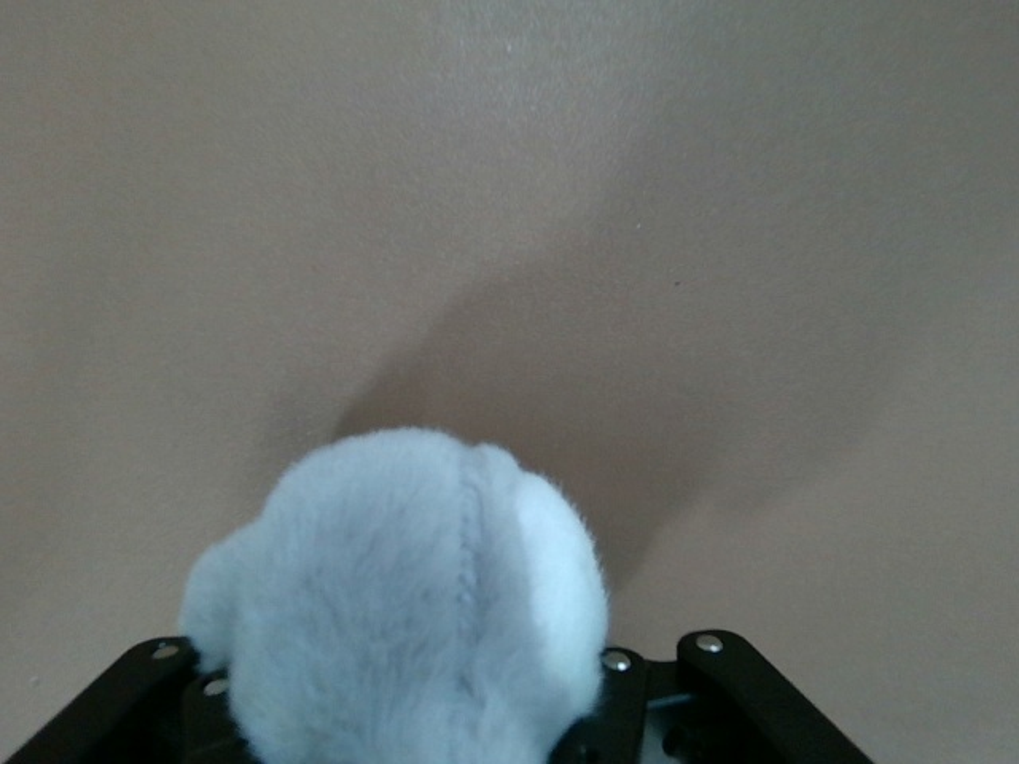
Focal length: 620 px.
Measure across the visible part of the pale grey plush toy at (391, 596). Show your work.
Physical span: about 7.9 cm
Opposite edges: (185, 596), (605, 596)
Span in pixels = 605 - 185 = 420 px
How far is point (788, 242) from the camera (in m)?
0.16
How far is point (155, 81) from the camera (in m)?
0.16
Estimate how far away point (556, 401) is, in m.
0.17
